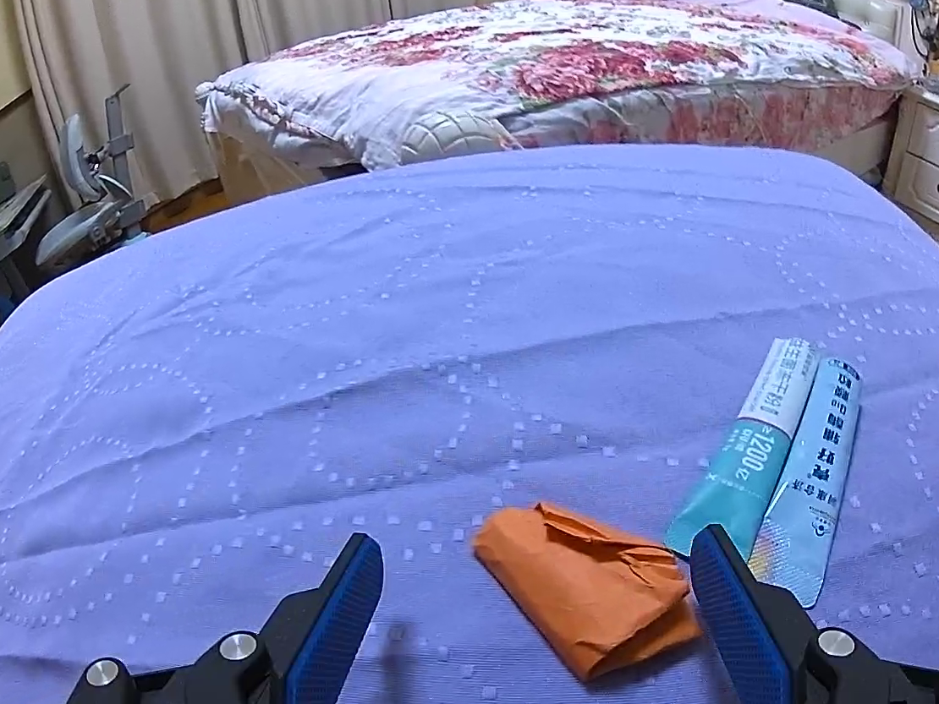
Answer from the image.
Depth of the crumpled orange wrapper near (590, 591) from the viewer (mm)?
About 114 mm
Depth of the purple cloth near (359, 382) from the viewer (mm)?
About 184 mm
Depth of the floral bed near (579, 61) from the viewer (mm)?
About 538 mm
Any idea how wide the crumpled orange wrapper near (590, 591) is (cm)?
About 3.4 cm
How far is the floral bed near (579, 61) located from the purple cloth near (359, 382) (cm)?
About 56.2 cm
